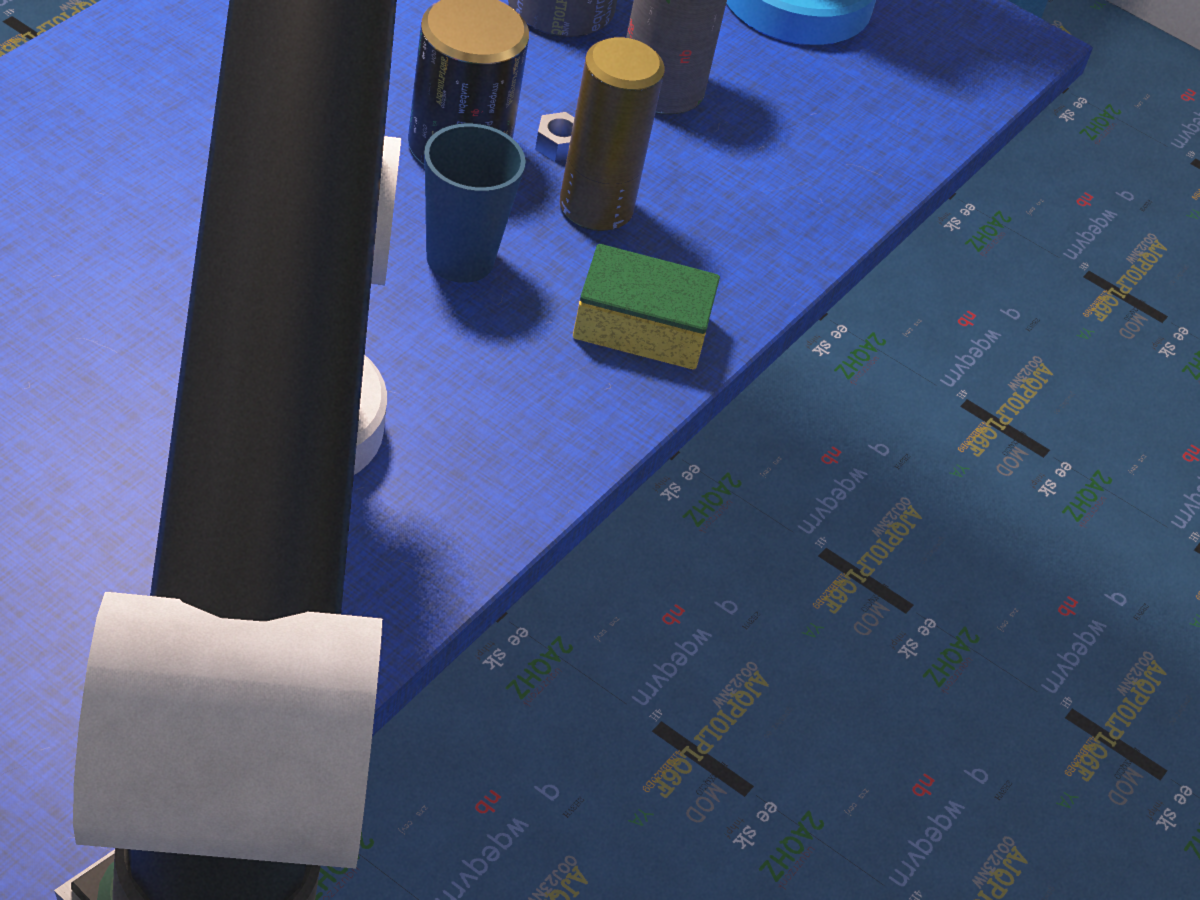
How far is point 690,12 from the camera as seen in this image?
1585mm

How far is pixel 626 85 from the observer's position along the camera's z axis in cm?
146.3

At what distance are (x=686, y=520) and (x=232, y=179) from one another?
1.822 metres

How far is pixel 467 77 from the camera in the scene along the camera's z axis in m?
1.504

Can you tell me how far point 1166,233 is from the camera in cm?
308.7

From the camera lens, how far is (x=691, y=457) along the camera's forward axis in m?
2.666

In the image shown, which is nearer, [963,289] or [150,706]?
[150,706]

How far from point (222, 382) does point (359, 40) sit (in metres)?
0.155

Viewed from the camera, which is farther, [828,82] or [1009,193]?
[1009,193]

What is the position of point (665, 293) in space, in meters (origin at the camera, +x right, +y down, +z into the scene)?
(0.043, -0.103, 1.469)

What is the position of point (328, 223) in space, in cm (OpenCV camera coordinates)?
(-9.7, -8.1, 79.3)

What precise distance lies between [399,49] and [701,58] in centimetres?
22.7

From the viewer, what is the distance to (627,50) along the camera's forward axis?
4.867 feet

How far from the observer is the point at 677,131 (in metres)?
1.647

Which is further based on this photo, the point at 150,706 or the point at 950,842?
the point at 950,842

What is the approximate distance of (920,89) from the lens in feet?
5.665

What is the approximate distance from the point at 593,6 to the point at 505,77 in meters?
0.194

